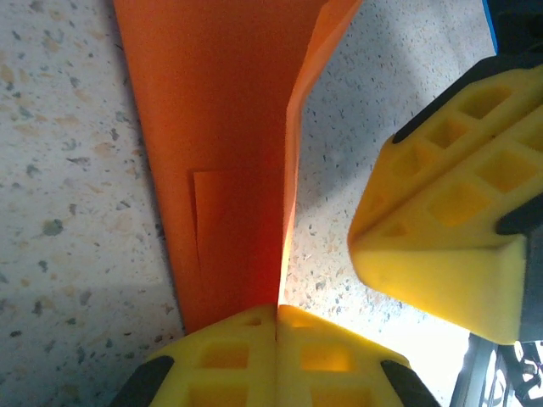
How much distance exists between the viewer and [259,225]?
98 mm

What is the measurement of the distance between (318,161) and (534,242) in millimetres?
83

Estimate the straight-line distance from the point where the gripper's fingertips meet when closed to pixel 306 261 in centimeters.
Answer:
3.3

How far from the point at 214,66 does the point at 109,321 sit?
0.07 meters

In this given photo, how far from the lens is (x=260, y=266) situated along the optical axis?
9.7 centimetres

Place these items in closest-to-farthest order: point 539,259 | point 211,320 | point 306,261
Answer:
point 539,259 → point 211,320 → point 306,261

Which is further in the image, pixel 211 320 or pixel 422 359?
pixel 422 359

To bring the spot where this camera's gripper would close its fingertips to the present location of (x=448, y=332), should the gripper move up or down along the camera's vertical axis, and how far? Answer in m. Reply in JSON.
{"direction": "down", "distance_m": 0.046}

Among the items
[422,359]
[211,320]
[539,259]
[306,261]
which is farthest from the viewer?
[422,359]

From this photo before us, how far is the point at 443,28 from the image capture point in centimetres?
28.5

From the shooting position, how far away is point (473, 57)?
34.9 cm

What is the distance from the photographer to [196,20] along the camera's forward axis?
0.302 ft

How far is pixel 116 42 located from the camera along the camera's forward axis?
82mm

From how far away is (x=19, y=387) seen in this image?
0.06 metres

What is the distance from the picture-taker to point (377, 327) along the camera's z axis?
148mm

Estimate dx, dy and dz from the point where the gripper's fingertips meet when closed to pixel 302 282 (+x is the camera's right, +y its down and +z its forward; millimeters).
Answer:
(10, -6, 25)

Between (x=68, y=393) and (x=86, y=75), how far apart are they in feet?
0.23

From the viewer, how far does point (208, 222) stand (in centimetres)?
8.9

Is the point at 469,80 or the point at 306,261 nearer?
the point at 469,80

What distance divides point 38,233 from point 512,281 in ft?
0.31

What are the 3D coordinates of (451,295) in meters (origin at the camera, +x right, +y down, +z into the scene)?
(0.042, 0.021, 0.076)

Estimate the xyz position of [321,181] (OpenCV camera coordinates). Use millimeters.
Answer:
(20, -9, 134)

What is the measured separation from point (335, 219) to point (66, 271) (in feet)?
0.32

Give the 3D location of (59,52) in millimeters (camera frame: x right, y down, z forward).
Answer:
(-47, -34, 73)

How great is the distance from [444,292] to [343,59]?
0.12 metres

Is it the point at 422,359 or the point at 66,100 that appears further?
the point at 422,359

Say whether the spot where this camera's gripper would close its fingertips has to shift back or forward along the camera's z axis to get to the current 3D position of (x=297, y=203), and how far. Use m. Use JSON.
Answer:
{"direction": "forward", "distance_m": 0.029}
